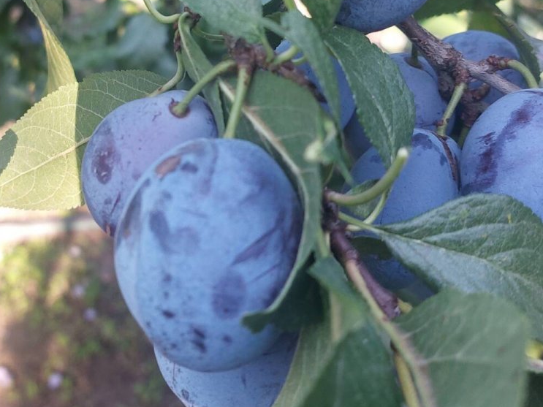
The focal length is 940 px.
Do you know how wide the plum at x=207, y=250 is? No need to be exact. Spell it out.
four centimetres
Give the 3D distance separating the plum at x=207, y=250 and the brown twig at x=360, y=269. No need to be exact. Spell it out.
three centimetres
Estimate how far from the lens the brown twig at x=360, y=269 is. No need to be exact. Spell it out.
seventeen centimetres
